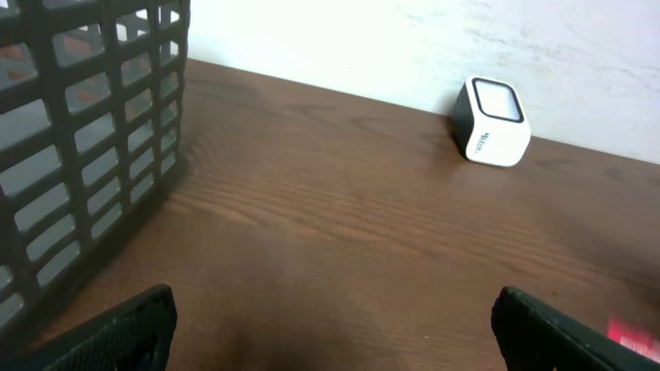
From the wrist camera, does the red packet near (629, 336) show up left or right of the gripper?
Right.
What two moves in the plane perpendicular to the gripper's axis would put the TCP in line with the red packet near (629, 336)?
Right by 26.4 centimetres; down by 17.8 centimetres.
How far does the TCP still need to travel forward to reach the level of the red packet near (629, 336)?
About 13.6 centimetres.
